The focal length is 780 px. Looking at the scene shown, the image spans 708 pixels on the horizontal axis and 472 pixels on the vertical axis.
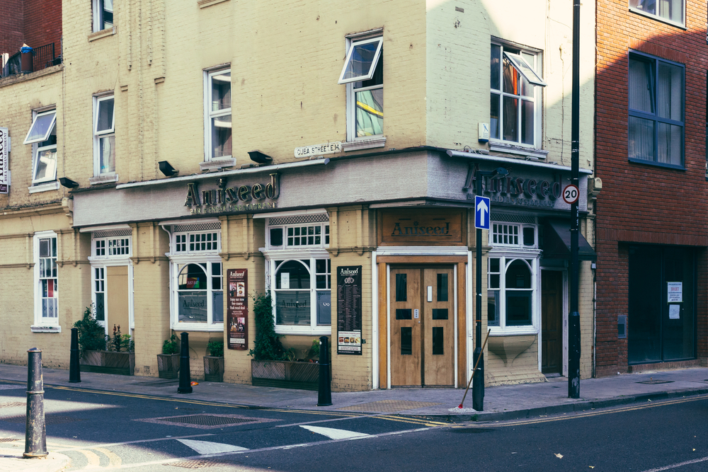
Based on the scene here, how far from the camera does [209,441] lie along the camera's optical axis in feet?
32.4

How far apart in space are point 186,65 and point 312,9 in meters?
3.73

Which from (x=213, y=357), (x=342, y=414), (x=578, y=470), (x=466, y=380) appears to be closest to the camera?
(x=578, y=470)

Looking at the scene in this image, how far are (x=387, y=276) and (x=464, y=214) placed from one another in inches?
73.3

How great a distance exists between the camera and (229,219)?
665 inches

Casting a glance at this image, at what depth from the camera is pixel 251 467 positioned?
8.30 metres

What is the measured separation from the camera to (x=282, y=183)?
15.8 meters

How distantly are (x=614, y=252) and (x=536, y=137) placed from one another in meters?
3.58

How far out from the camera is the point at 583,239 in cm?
1638

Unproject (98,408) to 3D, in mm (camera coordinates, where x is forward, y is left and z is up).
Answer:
(13047, 4264, -2878)

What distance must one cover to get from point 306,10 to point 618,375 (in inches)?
406

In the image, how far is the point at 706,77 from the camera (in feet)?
64.3

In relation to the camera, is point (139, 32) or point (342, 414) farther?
point (139, 32)

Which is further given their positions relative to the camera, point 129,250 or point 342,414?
point 129,250

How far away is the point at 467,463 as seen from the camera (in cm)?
847

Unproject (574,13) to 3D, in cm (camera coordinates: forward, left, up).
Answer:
(1341, -378, 382)

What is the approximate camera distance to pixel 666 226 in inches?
728

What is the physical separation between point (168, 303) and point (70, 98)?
20.5ft

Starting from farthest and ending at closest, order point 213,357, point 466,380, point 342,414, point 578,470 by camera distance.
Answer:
point 213,357 > point 466,380 > point 342,414 > point 578,470

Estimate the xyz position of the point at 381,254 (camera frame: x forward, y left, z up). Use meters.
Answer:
(14.64, -0.52, -0.34)

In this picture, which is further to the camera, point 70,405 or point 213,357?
point 213,357

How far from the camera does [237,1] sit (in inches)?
658

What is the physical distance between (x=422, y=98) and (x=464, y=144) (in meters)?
1.25
